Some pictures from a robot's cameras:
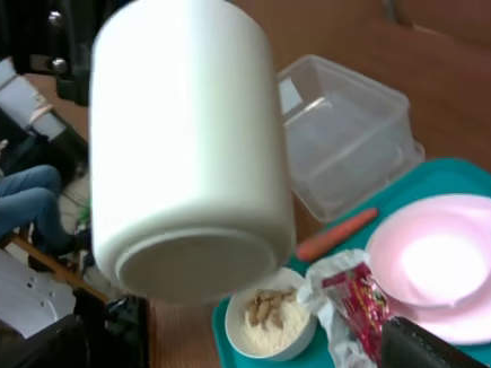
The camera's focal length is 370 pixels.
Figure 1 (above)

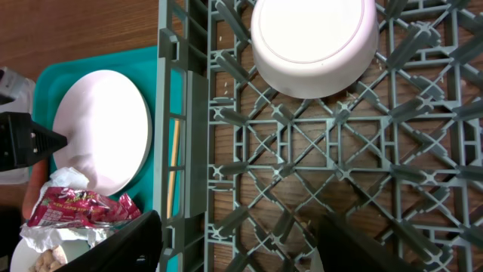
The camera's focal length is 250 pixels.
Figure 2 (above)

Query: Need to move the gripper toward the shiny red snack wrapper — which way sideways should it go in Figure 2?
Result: left
